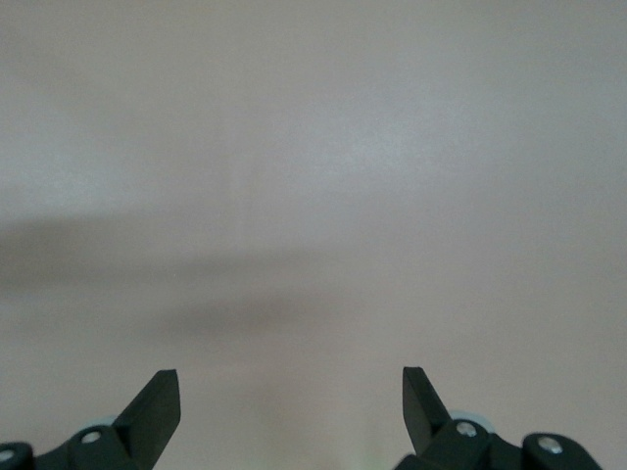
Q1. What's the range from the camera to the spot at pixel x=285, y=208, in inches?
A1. 25.1 inches

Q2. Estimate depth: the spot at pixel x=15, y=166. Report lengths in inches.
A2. 25.0 inches

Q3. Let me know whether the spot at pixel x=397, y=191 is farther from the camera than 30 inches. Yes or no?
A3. No

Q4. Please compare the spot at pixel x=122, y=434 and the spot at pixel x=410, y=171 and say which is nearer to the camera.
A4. The spot at pixel x=122, y=434

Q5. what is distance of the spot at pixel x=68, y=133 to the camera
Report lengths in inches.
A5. 24.8 inches

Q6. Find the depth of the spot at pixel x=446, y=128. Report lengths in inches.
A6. 24.4 inches

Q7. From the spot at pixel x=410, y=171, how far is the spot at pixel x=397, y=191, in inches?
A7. 1.5 inches

